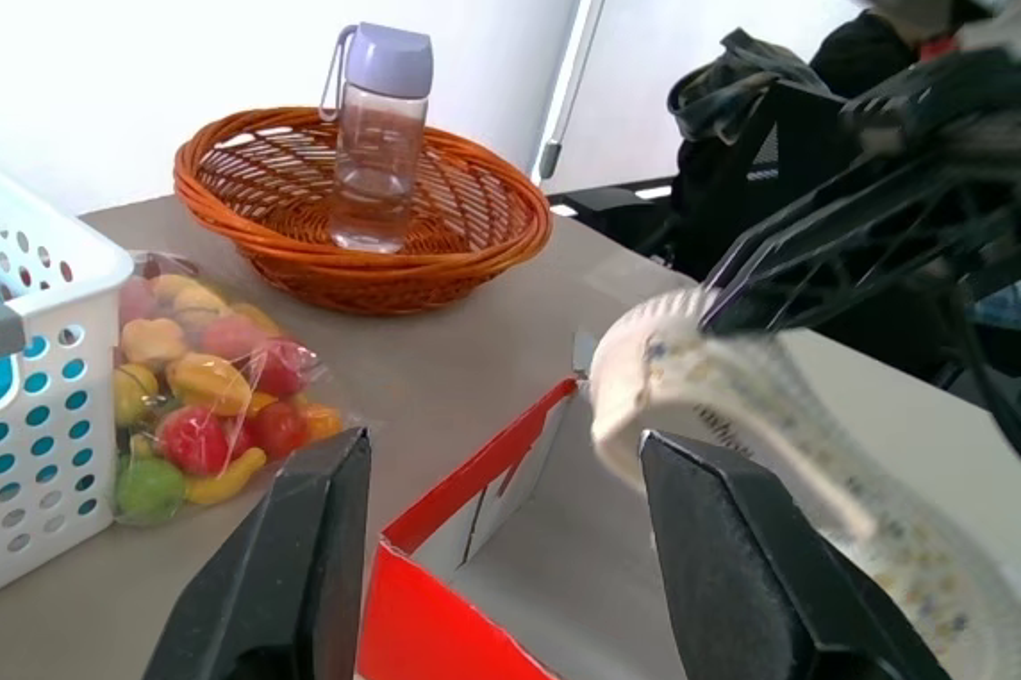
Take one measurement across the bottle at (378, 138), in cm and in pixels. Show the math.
True span ≈ 5.9 cm
Edge pixels: (338, 137), (422, 140)
Span in pixels = √((422 − 338)² + (140 − 137)²) = 84 px
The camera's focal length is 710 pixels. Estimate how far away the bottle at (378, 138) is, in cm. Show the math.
Depth = focal length × true span ÷ span in pixels = 710 × 5.9 ÷ 84 = 49.9 cm
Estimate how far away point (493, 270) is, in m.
0.445
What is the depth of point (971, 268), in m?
0.187
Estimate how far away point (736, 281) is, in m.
0.198
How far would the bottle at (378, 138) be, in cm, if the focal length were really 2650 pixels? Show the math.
Depth = focal length × true span ÷ span in pixels = 2650 × 5.9 ÷ 84 = 186.1 cm
